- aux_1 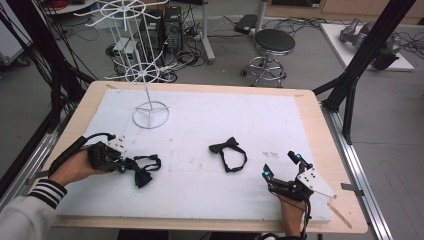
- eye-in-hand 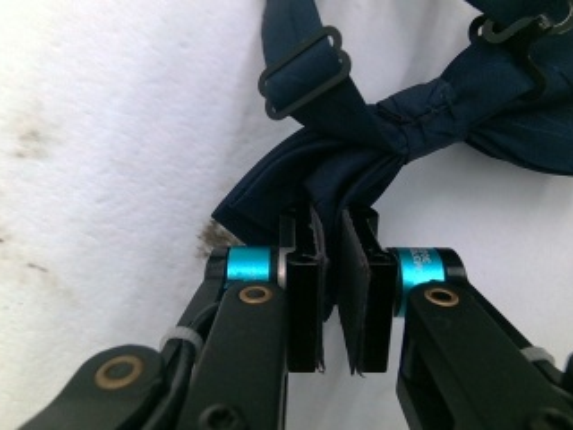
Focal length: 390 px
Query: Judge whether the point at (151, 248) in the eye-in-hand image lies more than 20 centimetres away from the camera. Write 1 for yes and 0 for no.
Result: 0
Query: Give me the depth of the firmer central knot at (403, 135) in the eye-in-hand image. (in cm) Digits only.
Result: 10
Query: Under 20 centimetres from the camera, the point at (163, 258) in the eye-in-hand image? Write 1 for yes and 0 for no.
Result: 1
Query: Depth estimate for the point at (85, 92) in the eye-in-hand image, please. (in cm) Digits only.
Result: 13
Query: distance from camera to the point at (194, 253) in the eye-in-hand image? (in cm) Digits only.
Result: 12
